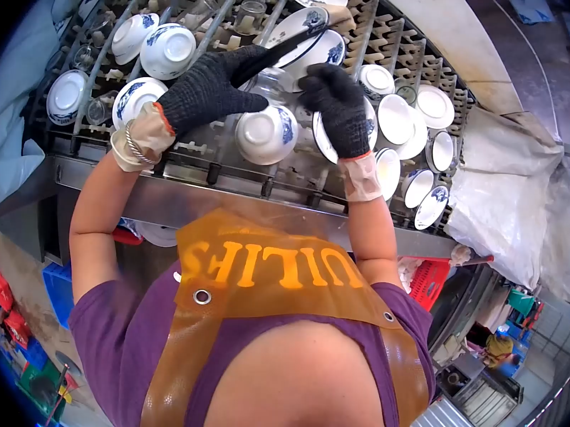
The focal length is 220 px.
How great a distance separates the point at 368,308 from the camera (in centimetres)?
19.6

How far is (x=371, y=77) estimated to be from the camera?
0.380 metres

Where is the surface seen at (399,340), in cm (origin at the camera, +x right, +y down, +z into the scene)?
(11.2, 12.9, 17.1)

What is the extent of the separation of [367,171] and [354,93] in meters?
0.103

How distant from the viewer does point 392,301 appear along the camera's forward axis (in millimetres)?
238

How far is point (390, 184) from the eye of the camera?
44.9 centimetres

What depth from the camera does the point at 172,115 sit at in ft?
0.574

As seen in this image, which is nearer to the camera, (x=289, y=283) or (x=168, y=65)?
(x=289, y=283)

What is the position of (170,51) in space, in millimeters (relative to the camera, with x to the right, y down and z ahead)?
(-187, -253, 239)

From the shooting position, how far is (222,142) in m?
0.334

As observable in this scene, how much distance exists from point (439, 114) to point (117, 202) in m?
0.722

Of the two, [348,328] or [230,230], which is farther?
[230,230]

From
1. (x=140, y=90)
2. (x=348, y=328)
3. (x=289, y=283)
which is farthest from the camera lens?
(x=140, y=90)

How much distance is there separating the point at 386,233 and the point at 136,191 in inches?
17.08

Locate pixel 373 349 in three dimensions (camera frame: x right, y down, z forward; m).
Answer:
(0.073, 0.117, 0.151)

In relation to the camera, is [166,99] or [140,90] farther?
[140,90]

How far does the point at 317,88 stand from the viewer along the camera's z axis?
23.6 cm

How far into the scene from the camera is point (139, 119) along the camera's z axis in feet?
0.554

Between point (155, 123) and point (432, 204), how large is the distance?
674mm

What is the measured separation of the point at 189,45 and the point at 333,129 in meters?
0.285

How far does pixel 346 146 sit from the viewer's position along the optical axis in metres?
0.256

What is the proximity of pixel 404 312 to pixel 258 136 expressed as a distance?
32.9 centimetres

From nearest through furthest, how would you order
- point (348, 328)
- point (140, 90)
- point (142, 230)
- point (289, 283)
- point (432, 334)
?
point (348, 328) < point (289, 283) < point (140, 90) < point (142, 230) < point (432, 334)
